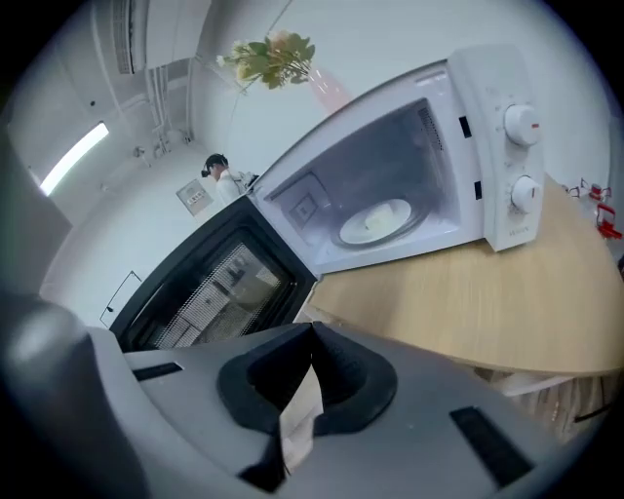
Question: Depth to the spot at pixel (334, 199), please. Answer in metres. Roughly is fine.
Answer: 0.49 meters

Question: Give the depth of the spot at pixel (201, 302) relative to the camera. Answer in metres. Roughly is fine.
Answer: 0.18 meters

Question: Say whether the spot at pixel (205, 207) sits closer to the lens than the spot at pixel (221, 333) does.
Answer: no

Question: how about the plate at (376, 222), is it farther than 0.2 meters from the camera
Answer: yes

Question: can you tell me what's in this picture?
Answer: a gripper is in front of an open white microwave on a wooden table, with a dish inside it, flowers behind it and a person in the background.

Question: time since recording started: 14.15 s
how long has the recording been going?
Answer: it's been going for 14.15 seconds.

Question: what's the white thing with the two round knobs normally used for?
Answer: it's a microwave, used for heating up food.

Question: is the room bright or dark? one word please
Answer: bright

